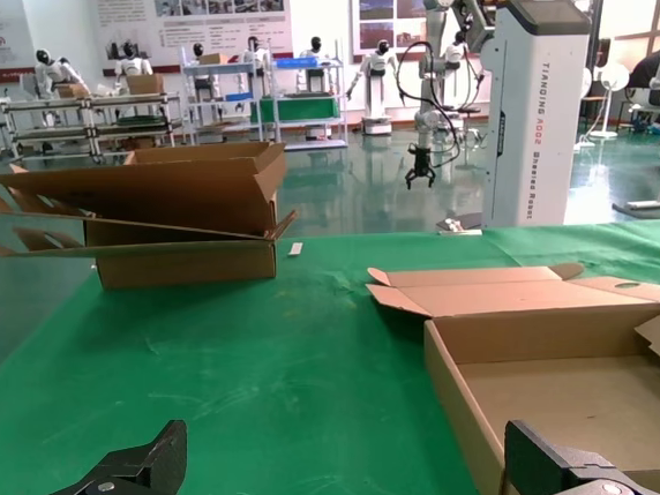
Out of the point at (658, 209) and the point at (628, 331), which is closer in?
the point at (628, 331)
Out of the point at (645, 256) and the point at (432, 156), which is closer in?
the point at (645, 256)
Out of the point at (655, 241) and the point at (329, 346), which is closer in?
the point at (329, 346)
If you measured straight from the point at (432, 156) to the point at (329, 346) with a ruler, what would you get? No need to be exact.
4.24 metres
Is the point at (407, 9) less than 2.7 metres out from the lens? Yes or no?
no
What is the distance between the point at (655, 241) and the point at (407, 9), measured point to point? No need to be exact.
6.08 metres
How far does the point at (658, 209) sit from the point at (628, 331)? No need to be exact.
3.64 metres
